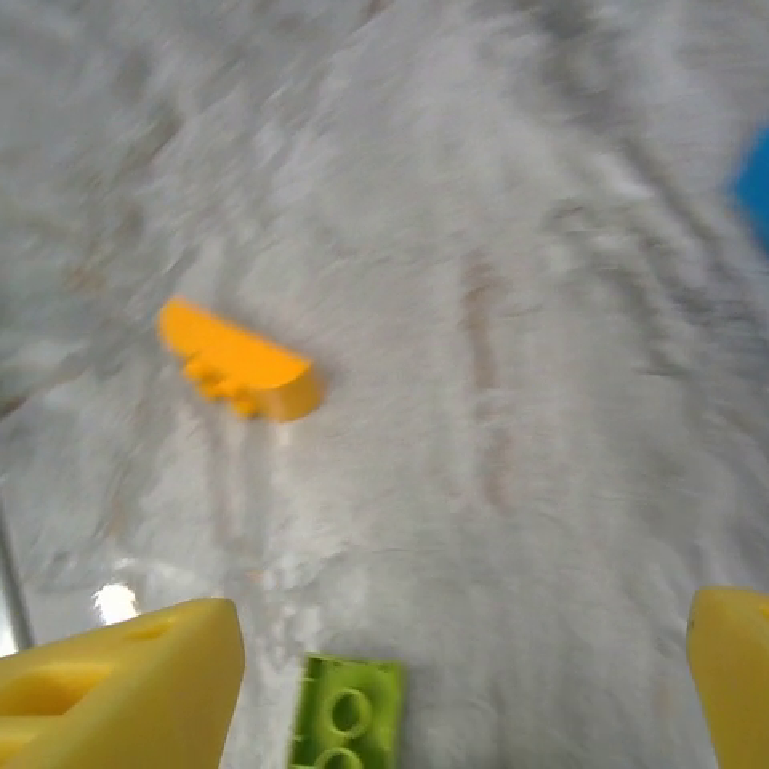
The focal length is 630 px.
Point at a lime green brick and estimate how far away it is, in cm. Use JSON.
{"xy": [346, 712], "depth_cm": 19.3}
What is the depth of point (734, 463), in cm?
25.4
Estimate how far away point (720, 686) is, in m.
0.084
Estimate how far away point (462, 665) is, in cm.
21.7
